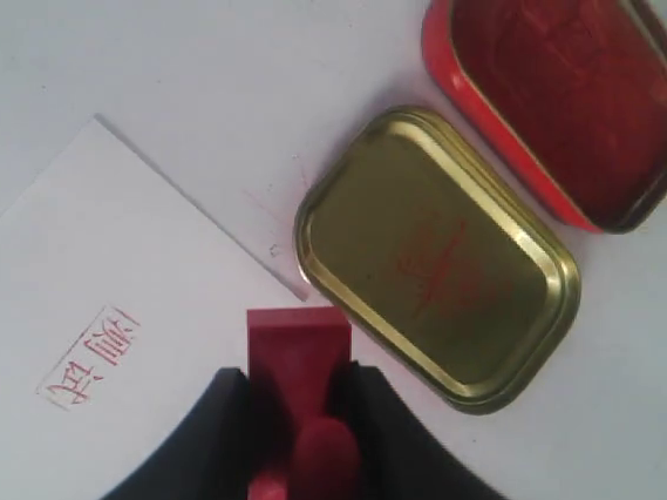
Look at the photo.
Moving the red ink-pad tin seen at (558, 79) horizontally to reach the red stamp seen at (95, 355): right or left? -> left
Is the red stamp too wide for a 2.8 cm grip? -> no
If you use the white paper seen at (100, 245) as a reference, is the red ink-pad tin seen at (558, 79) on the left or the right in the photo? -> right
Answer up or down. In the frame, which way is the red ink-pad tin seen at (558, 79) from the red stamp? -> up
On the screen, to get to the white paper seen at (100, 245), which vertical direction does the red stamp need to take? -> up
